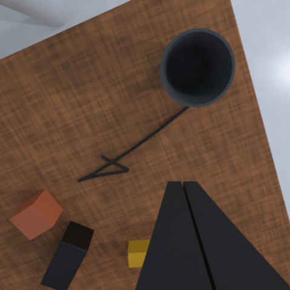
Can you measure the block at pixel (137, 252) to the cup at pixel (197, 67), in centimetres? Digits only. 28.6
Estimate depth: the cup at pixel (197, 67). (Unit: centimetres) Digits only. 32.2
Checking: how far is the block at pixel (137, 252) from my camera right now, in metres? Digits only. 0.384
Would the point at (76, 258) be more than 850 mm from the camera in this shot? no
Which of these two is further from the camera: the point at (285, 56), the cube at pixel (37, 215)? point at (285, 56)
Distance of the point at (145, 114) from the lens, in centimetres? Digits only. 34.6
